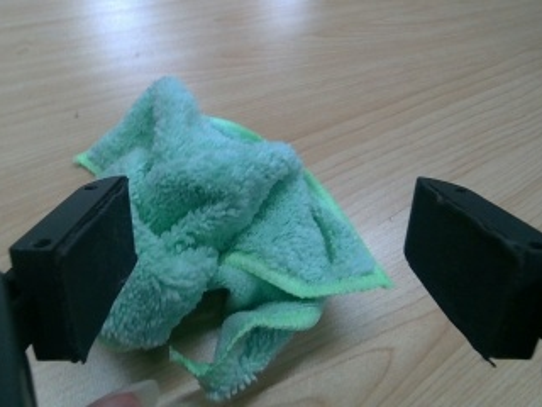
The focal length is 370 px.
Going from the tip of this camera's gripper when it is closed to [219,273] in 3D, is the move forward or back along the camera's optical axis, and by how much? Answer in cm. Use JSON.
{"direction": "forward", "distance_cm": 3.5}

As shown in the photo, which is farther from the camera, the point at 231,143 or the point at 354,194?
the point at 354,194

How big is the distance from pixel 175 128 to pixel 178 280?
0.07m

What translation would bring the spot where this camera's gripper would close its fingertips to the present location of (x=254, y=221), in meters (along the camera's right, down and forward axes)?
(-0.010, 0.001, 0.047)

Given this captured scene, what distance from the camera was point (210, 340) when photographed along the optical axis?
15.3 cm

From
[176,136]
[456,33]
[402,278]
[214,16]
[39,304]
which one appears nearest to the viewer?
[39,304]

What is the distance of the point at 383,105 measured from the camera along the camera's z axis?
27.3 centimetres

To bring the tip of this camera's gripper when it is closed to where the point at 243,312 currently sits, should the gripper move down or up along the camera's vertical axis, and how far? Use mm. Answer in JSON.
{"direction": "down", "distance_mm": 36}

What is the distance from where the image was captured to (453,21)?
37.9cm

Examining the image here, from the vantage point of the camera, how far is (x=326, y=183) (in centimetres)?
21.8

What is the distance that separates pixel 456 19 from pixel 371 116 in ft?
0.68

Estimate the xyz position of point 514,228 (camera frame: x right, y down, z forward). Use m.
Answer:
(0.050, 0.005, 0.079)

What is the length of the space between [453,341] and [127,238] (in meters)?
0.15

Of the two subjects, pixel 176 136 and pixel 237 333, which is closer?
pixel 237 333

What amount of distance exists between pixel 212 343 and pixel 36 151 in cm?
15.0

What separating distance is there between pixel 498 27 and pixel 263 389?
0.42 m

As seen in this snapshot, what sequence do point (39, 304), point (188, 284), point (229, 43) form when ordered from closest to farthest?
point (39, 304) < point (188, 284) < point (229, 43)

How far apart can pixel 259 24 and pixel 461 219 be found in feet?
0.97

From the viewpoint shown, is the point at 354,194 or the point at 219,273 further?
the point at 354,194

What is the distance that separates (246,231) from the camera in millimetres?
157

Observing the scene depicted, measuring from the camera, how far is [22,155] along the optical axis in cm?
19.8

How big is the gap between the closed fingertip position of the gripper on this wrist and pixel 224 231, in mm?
43

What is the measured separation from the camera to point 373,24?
1.157 feet

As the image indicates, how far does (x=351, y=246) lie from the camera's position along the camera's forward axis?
6.19 inches

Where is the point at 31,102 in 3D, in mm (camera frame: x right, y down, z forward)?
(-155, -65, 225)

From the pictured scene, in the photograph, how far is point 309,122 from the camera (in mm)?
250

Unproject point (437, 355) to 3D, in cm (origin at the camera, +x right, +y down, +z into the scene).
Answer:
(7.2, 6.6, 16.5)
